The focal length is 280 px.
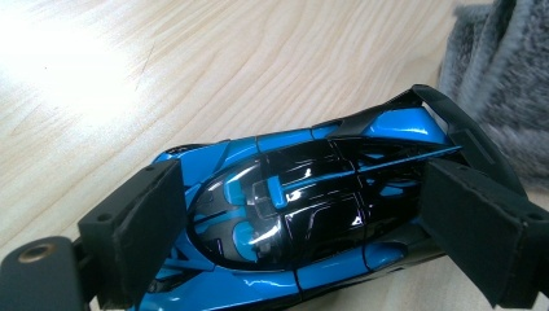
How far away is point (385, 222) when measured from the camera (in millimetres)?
96

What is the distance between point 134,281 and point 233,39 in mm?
169

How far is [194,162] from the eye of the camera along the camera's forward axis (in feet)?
0.363

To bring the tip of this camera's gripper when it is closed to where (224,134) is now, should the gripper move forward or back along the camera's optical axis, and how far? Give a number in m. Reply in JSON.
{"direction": "forward", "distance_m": 0.035}

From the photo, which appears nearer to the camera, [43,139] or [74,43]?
[43,139]

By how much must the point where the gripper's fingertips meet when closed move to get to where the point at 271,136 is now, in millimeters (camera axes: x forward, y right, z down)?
(7, -11, -16)

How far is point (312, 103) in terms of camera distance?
16.4 cm

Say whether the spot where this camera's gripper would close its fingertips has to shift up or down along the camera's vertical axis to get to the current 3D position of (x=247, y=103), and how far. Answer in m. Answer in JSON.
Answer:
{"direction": "up", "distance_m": 0.038}

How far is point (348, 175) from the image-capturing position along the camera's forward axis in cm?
9.9

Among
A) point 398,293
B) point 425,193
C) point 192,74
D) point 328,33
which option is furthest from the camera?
point 328,33

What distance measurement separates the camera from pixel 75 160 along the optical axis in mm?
137

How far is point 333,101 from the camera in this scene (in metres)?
0.165

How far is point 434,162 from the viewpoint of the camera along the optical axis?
8.1cm

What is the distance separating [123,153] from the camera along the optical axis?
0.459ft

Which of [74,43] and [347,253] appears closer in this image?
[347,253]

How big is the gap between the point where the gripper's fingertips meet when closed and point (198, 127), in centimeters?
6.6

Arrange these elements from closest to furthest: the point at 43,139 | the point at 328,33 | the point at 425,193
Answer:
1. the point at 425,193
2. the point at 43,139
3. the point at 328,33

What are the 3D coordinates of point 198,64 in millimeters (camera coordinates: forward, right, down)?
(177, -48, -58)

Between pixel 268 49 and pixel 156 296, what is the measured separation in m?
0.158

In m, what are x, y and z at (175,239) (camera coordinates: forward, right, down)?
(0.083, -0.029, 0.025)

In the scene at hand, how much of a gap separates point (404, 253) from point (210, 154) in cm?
8.0

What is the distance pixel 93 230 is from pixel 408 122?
0.117 m

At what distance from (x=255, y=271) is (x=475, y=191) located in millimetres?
66

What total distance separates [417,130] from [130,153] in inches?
5.31

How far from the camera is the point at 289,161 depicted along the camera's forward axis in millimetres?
103

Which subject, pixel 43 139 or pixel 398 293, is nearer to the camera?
pixel 398 293

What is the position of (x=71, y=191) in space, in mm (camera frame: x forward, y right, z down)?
(128, -93, 16)
